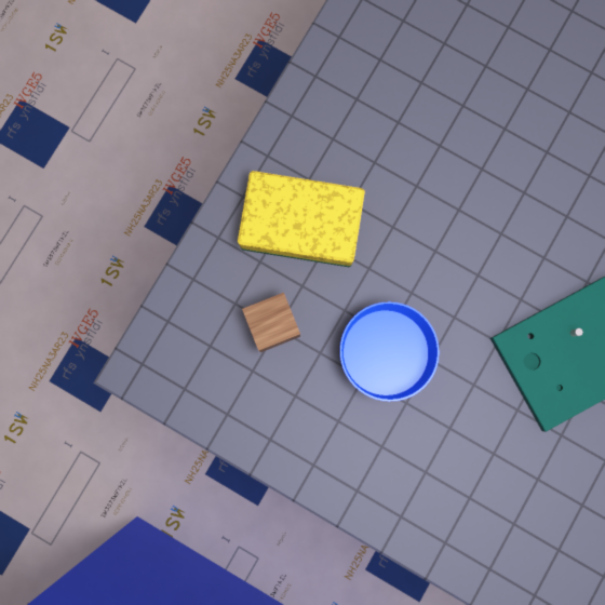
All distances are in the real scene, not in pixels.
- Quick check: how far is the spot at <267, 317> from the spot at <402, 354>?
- 10.7 centimeters.
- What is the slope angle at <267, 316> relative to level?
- 0°.
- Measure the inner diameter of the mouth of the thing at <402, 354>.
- 6.9 centimeters.
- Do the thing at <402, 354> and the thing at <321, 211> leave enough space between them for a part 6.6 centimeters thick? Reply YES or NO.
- NO.
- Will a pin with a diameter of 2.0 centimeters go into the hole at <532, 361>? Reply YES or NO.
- NO.
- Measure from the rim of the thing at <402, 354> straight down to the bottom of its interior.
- 2.4 centimeters.
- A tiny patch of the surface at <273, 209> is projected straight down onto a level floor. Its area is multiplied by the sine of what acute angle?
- 90°.
